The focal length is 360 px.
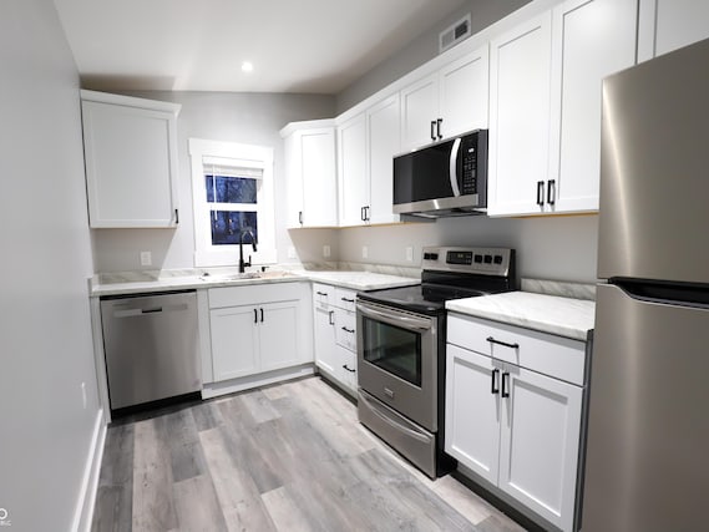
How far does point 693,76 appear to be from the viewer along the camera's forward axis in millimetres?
848

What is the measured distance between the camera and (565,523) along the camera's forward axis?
4.39ft

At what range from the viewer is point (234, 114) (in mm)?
3556

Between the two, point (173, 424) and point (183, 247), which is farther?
point (183, 247)

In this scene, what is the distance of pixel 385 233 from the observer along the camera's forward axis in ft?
10.8

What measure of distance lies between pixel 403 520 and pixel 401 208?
5.75ft

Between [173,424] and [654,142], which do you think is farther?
[173,424]

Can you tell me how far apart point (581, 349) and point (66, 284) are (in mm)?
2241

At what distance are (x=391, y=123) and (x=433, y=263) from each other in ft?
3.49

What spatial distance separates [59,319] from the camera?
157 centimetres

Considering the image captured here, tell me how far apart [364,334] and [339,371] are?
67 cm

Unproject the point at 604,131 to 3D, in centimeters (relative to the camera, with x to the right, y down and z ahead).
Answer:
(74, -40, 103)

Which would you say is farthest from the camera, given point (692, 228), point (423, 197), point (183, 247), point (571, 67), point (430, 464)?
point (183, 247)

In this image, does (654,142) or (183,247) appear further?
(183,247)

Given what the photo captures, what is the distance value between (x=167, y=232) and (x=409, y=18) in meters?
2.64

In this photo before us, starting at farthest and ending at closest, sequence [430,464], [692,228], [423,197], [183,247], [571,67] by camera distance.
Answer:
[183,247]
[423,197]
[430,464]
[571,67]
[692,228]

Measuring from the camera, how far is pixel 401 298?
2116 mm

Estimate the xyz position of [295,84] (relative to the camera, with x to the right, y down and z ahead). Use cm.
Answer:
(-56, -176, 352)

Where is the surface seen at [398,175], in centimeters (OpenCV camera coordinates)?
(31, -63, 250)

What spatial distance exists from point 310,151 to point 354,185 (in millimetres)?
645

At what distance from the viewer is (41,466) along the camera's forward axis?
1.16 metres

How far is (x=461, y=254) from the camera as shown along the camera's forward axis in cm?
239

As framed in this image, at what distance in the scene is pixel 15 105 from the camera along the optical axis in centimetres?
122
